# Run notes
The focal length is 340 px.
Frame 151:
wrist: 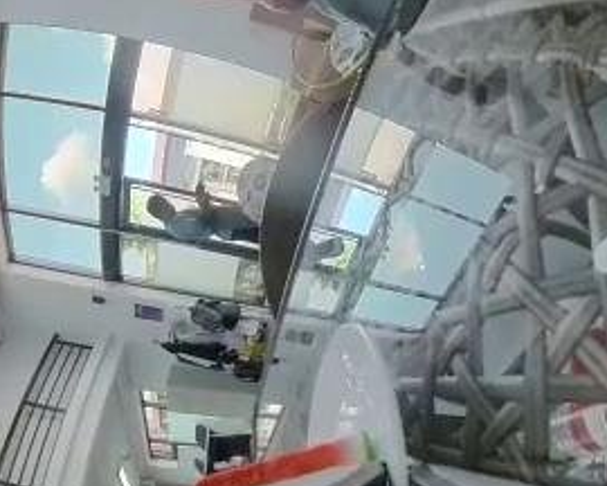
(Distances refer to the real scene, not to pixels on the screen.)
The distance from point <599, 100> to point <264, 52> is 398 centimetres.
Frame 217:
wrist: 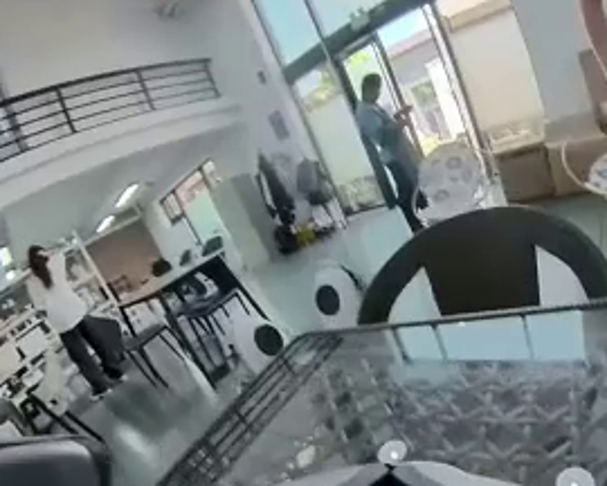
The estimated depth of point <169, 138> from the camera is 457 centimetres.
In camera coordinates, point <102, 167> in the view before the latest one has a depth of 418 centimetres.
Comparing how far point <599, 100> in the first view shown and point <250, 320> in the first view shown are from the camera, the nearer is point <599, 100> in the first view shown.
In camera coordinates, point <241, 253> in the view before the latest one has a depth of 481 centimetres.
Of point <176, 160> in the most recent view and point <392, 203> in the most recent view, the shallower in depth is point <392, 203> in the most recent view.
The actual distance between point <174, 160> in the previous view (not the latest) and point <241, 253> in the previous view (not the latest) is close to 147 centimetres.
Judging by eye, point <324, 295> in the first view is 30 centimetres from the camera.
